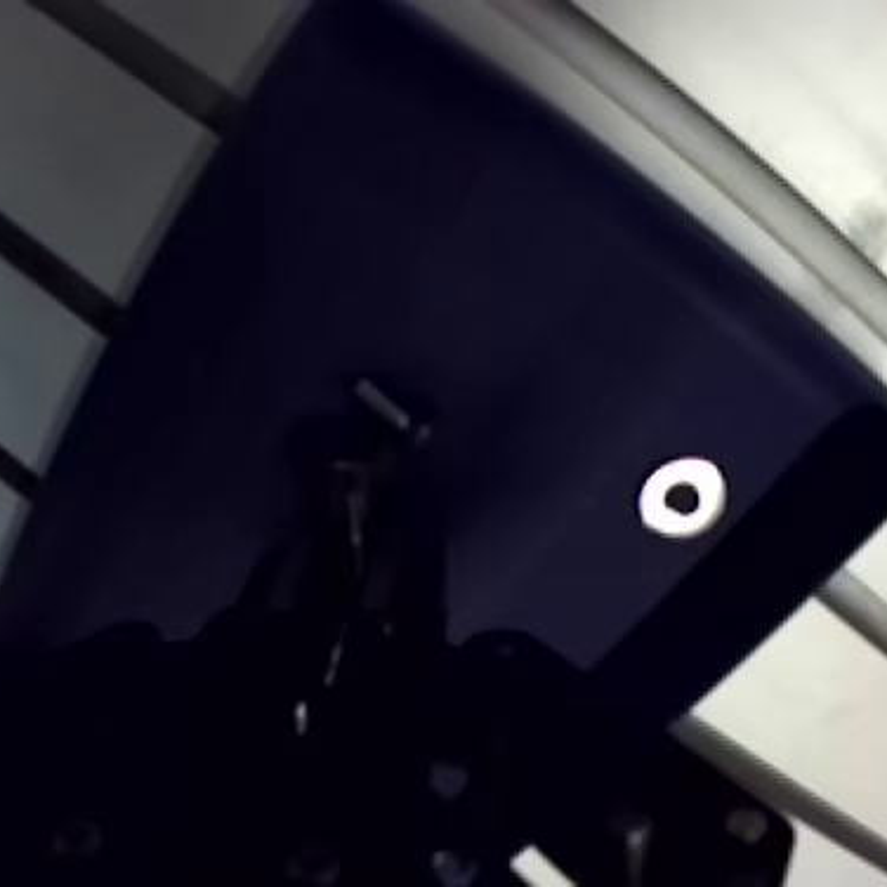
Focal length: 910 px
(1) I'm about to grab the small white washer. How wide is it?
Solution: 1.7 centimeters
(2) Camera distance of the small white washer?
[1] 39.9 centimeters [2] 26.4 centimeters [3] 17.4 centimeters [4] 11.5 centimeters
Solution: 3
